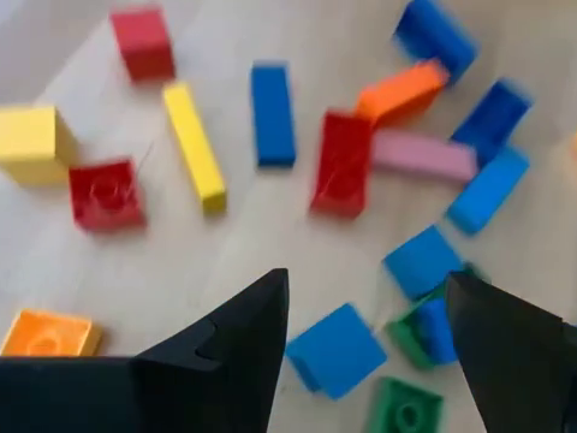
Which word wrongly describes where the blue block at (335, 354) is relative to the small red block at (103, 184), right or left?
(a) left
(b) right
a
Sorting the image centre and the blue cube at (475, 206) by x ascending, which comes first, the centre or the object?
(a) the object
(b) the centre
b
If a robot misplaced the small red block at (103, 184) onto the blue block at (335, 354)'s location, which direction in the image fixes it, right or left?
(a) left
(b) right
a
Would nudging the camera leftward bring the blue cube at (475, 206) closer to the middle of the view?
(a) no
(b) yes
a
To get the blue cube at (475, 206) sharp after focusing on the blue block at (335, 354), would the focus have to move closer in?
(a) no
(b) yes
a
If a horizontal line swept down the image from its top edge, which would it touch first, the blue block at (335, 354) or the small red block at (103, 184)?
(a) the blue block
(b) the small red block
b
